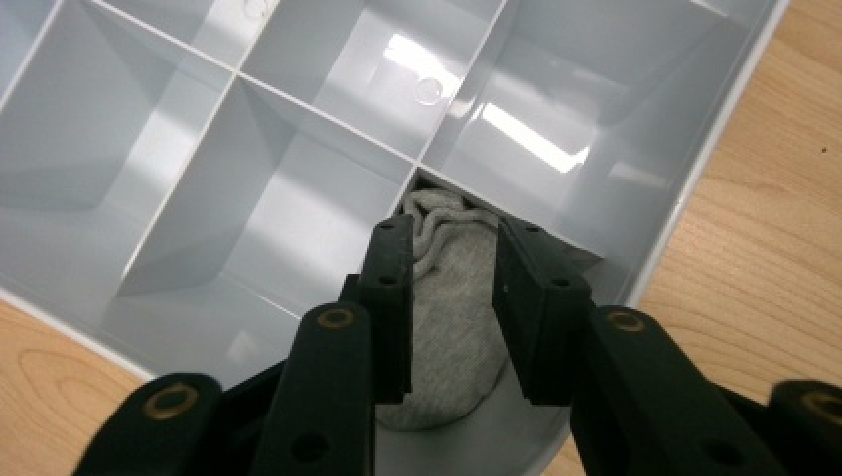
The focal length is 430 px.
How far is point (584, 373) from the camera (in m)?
0.071
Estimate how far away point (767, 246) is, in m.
0.172
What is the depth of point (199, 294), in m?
0.161
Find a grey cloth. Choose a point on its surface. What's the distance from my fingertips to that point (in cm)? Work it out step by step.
Where the fingertips would meet: at (454, 262), depth ≈ 11.2 cm
Grey cloth: at (459, 354), depth ≈ 15.2 cm
Forward = object depth − fingertip depth = 15.2 − 11.2 = 4.0 cm
Right of the fingertips ≈ 0.5 cm
Down from the fingertips ≈ 3.5 cm
Straight-line distance = √(forward² + right² + down²) = √(4.0² + 0.5² + 3.5²) = 5.3 cm
